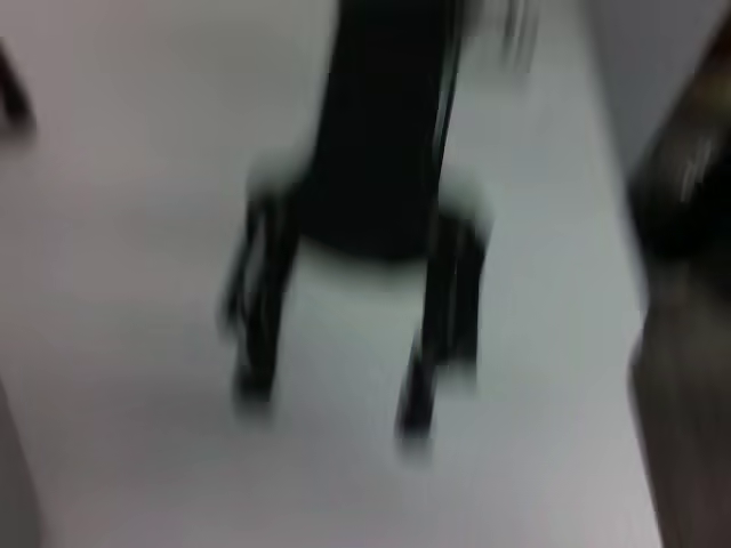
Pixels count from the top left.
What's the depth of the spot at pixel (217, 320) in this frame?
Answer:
It's roughly 0.439 meters from the lens.
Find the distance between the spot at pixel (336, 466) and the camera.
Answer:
Depth: 0.392 meters.
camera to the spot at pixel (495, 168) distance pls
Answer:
That's 0.588 meters.
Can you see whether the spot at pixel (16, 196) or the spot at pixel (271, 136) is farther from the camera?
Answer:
The spot at pixel (271, 136) is more distant.
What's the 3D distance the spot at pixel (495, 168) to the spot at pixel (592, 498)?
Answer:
About 0.287 meters, straight-line.
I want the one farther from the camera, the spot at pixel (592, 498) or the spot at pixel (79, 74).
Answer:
That would be the spot at pixel (79, 74).
